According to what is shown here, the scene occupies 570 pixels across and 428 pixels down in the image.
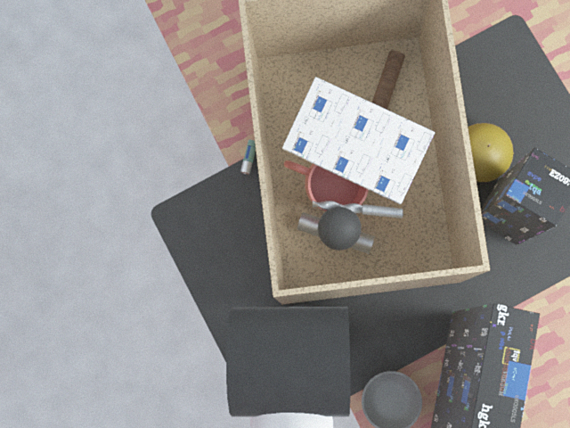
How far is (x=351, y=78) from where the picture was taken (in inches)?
49.94

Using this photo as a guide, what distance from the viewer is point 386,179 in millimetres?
1064

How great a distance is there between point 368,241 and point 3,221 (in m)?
1.05

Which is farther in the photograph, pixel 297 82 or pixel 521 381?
pixel 297 82

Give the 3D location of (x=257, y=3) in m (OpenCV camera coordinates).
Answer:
(-0.035, -0.268, 1.073)

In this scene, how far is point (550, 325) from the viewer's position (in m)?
1.21

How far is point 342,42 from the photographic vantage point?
1254mm

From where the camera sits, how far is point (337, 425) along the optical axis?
5.996 feet

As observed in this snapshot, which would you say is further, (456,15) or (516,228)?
(456,15)

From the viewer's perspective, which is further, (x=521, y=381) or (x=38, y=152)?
(x=38, y=152)

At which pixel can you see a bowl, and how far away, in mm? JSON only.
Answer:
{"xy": [391, 400], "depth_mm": 1196}

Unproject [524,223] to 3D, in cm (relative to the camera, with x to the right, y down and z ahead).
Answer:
(30.9, 1.2, 108.9)

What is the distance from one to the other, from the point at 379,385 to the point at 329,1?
53.6 cm

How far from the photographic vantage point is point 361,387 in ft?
3.95

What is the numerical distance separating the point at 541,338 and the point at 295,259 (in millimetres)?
370

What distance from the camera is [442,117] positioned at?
3.796 feet

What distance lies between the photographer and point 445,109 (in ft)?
3.68

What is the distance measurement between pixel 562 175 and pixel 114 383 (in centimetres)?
117.9
